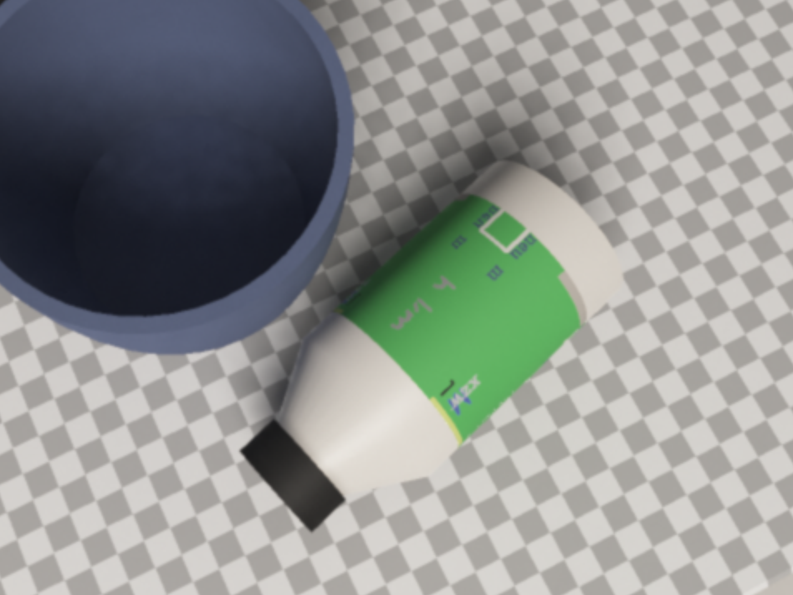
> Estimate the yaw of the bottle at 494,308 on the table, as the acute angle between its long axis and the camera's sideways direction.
Roughly 44 deg
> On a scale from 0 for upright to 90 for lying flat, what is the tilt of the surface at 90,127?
Roughly 11 deg
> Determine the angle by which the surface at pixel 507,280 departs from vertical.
Roughly 84 deg
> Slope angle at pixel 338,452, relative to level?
Roughly 34 deg
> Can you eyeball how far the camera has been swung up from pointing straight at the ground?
Roughly 13 deg
